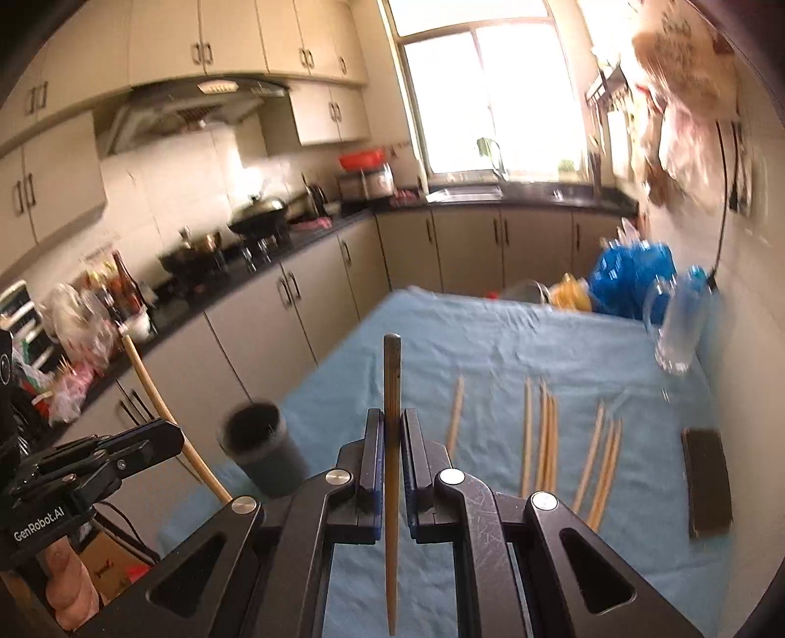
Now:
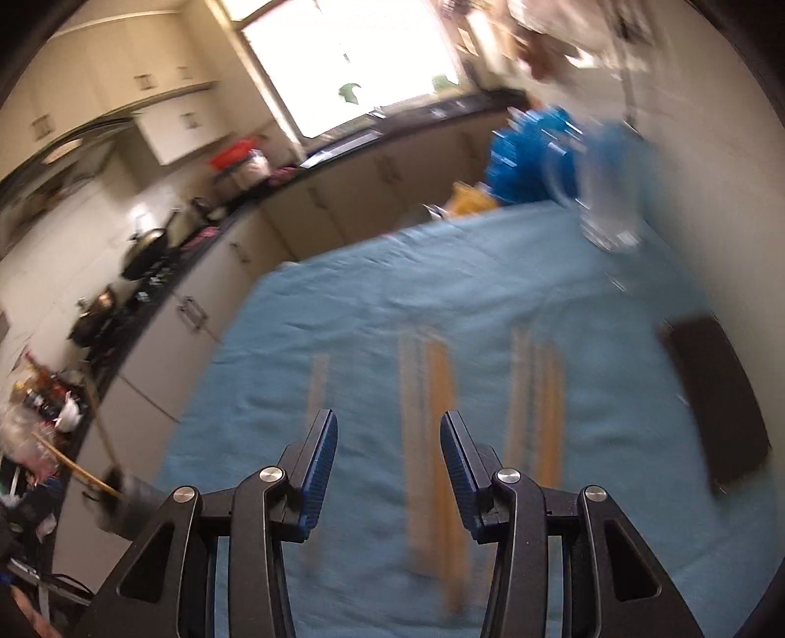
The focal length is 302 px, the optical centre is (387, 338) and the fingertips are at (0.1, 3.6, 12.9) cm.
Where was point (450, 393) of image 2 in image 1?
[556, 431]
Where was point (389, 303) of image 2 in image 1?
[515, 357]
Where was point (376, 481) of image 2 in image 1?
[499, 474]
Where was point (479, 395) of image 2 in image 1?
[571, 438]
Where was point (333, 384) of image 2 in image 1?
[470, 400]
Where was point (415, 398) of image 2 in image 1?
[533, 428]
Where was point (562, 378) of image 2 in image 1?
[620, 441]
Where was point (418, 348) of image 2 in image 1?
[536, 396]
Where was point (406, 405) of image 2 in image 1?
[526, 430]
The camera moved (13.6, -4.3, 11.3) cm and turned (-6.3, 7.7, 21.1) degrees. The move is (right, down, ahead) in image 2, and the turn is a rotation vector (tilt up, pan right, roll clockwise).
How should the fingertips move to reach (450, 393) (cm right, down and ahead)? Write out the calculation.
In image 1: (556, 431)
Lens distortion: too large to triangulate
Estimated depth ≈ 25.3 cm
Right of the camera ≈ 5.5 cm
Down from the camera ≈ 4.8 cm
From the fingertips = (right, down, depth) − fingertips = (5.5, 4.8, 25.3) − (0.1, 3.6, 12.9) = (5.4, 1.2, 12.4) cm
Between the fingers? no
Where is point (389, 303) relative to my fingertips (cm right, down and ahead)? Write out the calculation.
In image 1: (515, 357)
Lens distortion: too large to triangulate
Estimated depth ≈ 37.2 cm
Right of the camera = (x − centre x) × depth / focal length = (389 − 387) × 37.2 / 302 = 0.2 cm
Down from the camera = (y − centre y) × depth / focal length = (303 − 338) × 37.2 / 302 = -4.3 cm
From the fingertips = (right, down, depth) − fingertips = (0.2, -4.3, 37.2) − (0.1, 3.6, 12.9) = (0.1, -7.9, 24.3) cm
Between the fingers? no
